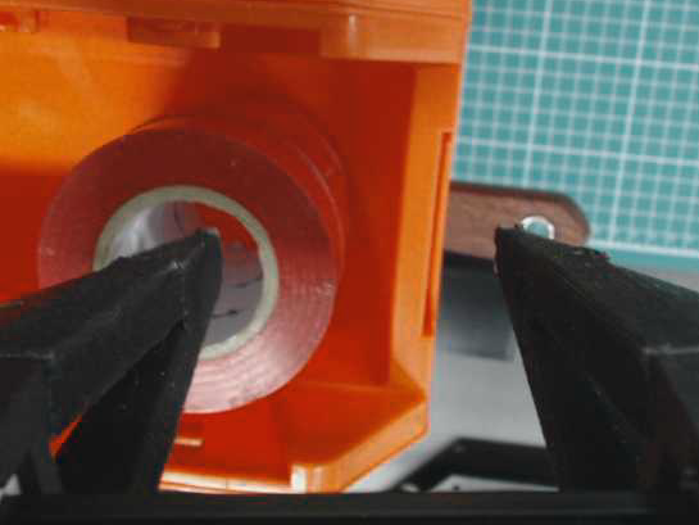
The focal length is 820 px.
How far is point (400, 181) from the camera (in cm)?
20.6
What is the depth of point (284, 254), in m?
0.164
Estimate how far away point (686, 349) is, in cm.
9.6
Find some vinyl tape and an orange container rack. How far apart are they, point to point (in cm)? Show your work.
Vinyl tape: at (131, 197), depth ≈ 16.4 cm
Orange container rack: at (126, 18), depth ≈ 16.5 cm
Gap across the image ≈ 3.6 cm
Depth gap = 16.5 - 16.4 = 0.1 cm
Total distance = √(gap across the image² + depth gap²) = √(3.6² + 0.1²) = 3.6 cm
